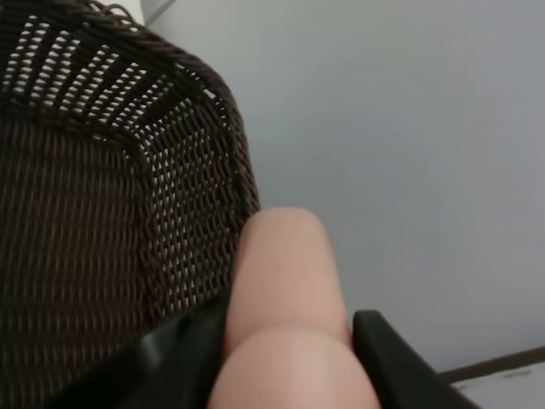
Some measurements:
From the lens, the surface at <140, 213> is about 0.39 m away.
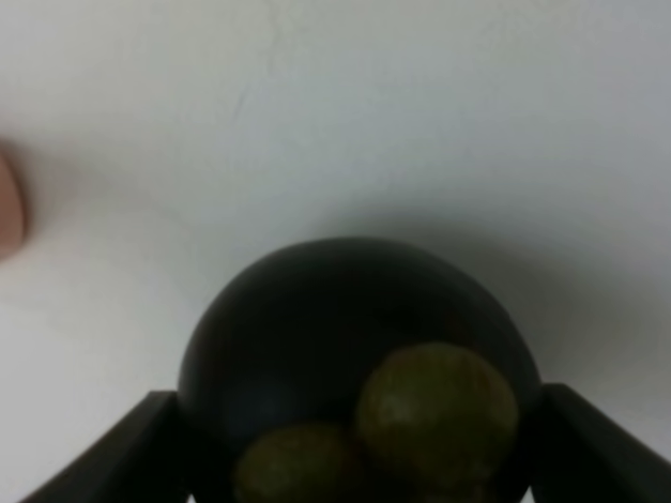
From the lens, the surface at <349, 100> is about 0.14 m away.
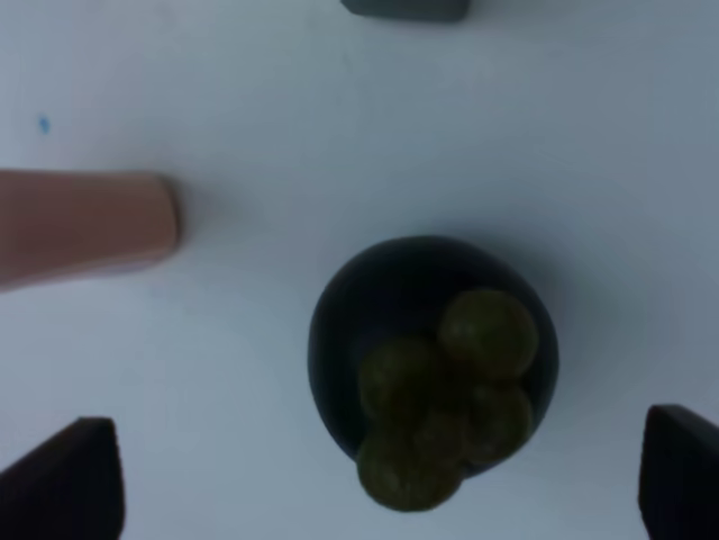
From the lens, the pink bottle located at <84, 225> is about 0.17 m away.
